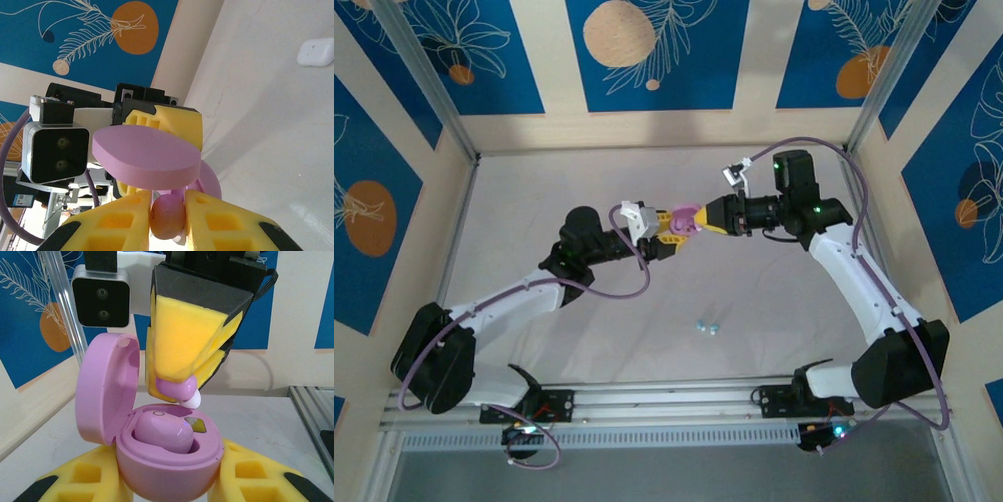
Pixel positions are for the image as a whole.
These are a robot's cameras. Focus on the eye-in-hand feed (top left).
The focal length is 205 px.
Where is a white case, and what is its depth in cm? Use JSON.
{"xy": [316, 52], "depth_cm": 33.5}
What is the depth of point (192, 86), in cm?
73.9
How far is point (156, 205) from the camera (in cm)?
8.4
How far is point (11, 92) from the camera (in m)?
0.654
